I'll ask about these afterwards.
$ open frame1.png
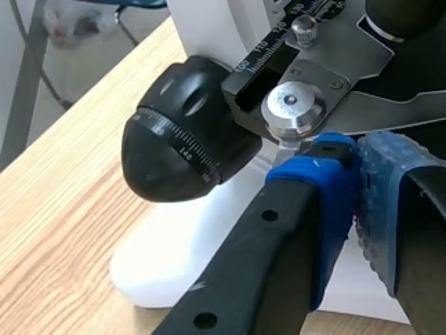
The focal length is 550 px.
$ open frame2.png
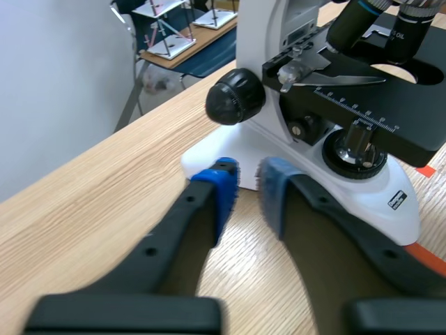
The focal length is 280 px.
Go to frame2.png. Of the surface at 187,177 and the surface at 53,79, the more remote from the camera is the surface at 53,79.
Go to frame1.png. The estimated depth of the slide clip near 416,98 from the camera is 14.4 cm.
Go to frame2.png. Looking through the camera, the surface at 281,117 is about 30.3 cm away.
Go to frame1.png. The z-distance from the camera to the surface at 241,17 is 20.1 cm.
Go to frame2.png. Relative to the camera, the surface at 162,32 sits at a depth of 112.3 cm.
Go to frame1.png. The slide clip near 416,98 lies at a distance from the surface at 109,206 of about 28.4 cm.
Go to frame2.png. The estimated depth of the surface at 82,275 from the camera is 32.4 cm.
